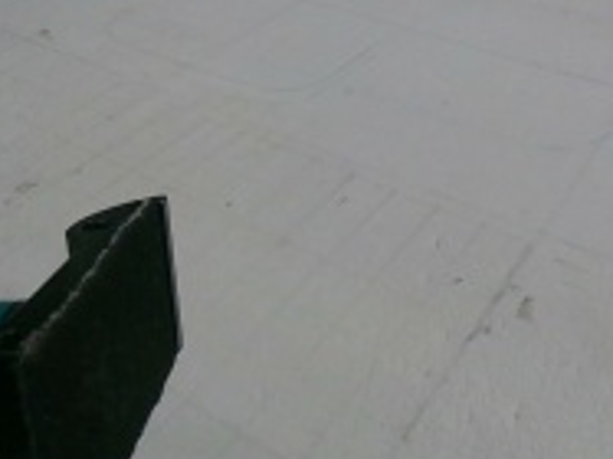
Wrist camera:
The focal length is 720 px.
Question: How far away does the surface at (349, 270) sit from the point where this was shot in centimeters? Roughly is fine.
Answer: 25cm

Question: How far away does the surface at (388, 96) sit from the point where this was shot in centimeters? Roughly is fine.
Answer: 34cm

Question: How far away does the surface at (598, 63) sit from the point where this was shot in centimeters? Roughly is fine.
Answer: 36cm

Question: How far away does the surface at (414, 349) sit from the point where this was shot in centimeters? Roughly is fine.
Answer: 22cm

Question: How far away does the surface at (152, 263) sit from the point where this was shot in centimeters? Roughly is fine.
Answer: 9cm

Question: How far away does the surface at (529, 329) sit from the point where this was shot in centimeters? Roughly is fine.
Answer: 23cm

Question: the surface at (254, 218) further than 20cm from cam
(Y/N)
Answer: Y

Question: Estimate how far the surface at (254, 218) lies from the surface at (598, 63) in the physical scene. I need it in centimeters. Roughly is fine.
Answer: 21cm

